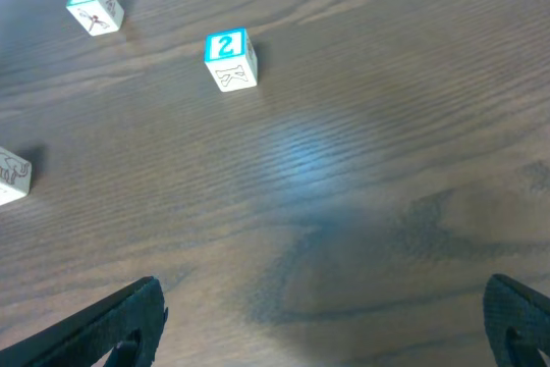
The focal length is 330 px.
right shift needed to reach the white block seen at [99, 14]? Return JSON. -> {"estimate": false}
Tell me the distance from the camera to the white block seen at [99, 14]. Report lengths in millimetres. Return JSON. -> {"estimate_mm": 294}
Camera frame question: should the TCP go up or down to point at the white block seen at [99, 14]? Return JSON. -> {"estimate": "up"}
